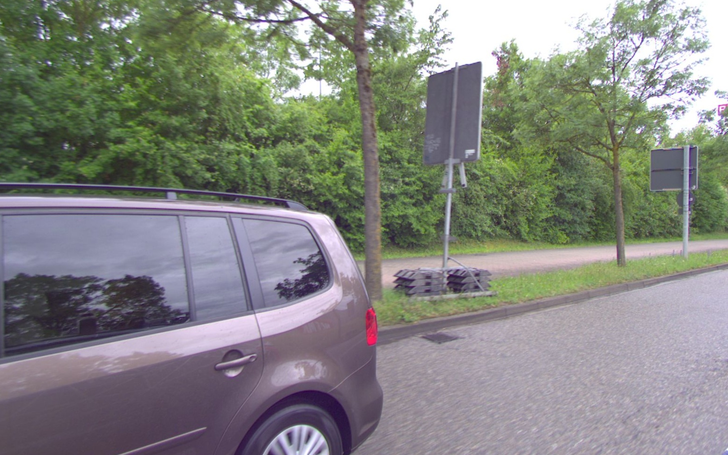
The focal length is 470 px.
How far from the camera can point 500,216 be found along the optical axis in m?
23.3

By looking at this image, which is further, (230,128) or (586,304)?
(230,128)

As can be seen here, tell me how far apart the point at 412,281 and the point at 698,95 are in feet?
32.6

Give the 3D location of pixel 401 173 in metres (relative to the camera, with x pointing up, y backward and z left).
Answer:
(1.96, -17.57, -1.43)

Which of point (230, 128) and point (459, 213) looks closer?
point (230, 128)

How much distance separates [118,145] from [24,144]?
1.94 m

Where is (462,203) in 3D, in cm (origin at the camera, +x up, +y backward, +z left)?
(100, -2014, -428)

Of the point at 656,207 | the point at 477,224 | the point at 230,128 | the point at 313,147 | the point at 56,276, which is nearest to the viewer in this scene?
the point at 56,276

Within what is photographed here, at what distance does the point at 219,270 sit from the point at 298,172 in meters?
12.0

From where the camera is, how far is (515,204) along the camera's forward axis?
2310 cm

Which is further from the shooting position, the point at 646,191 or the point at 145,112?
the point at 646,191

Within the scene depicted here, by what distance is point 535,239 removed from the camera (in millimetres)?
24832

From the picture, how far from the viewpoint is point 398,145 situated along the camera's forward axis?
18551mm

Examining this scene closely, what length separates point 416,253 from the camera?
16006mm

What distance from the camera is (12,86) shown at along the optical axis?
10.1 metres

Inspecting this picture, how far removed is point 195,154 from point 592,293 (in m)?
9.75

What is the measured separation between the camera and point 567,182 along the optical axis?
978 inches

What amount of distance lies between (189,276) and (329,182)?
38.7ft

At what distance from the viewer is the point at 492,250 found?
18.6m

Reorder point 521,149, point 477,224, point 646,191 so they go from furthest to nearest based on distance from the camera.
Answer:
point 646,191 > point 521,149 > point 477,224

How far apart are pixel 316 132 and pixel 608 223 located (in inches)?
838

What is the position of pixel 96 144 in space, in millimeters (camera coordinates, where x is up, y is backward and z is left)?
(1981, -11563, 6628)

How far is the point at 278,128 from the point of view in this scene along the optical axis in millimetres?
14709
